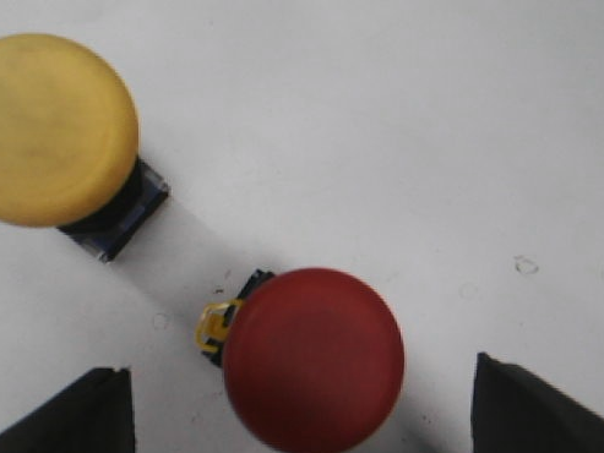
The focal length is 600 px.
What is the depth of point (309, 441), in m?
0.12
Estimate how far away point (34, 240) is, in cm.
18.6
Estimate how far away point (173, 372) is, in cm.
19.1
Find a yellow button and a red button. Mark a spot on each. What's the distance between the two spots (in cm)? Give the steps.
Yellow button: at (36, 119), depth: about 11.6 cm
Red button: at (314, 360), depth: about 12.3 cm
Gap in the image plane: about 7.1 cm
Depth gap = 12.3 - 11.6 = 0.7 cm
Total distance = sqrt(gap in the image plane^2 + depth gap^2) = sqrt(7.1^2 + 0.7^2) = 7.1 cm
